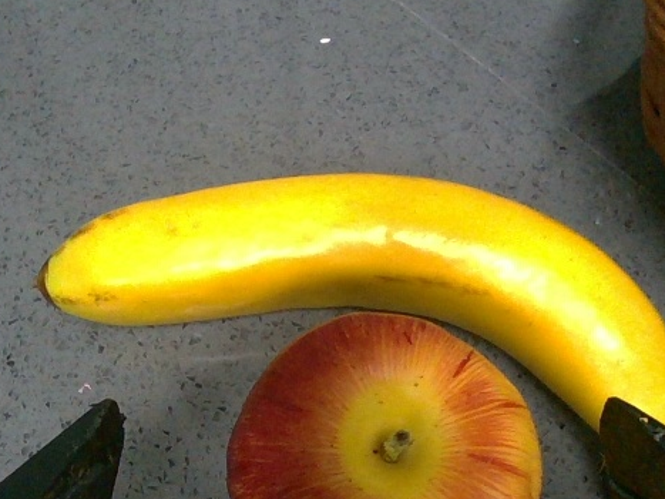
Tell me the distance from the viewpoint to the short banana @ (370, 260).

approx. 16.4 cm

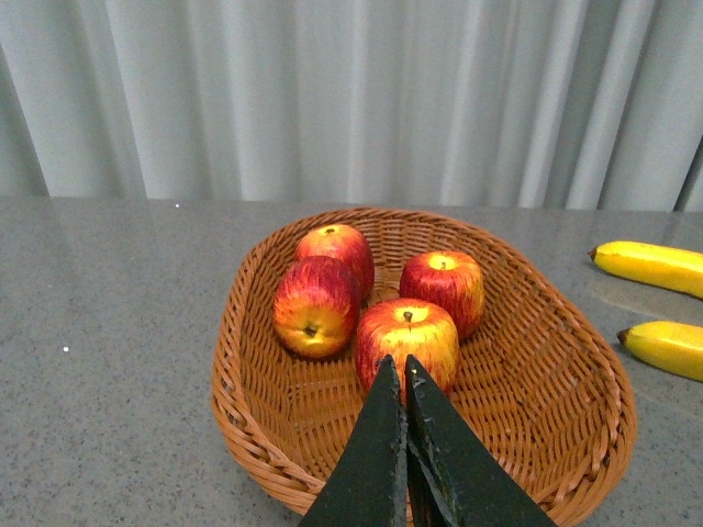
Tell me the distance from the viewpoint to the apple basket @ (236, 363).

approx. 24.6 cm

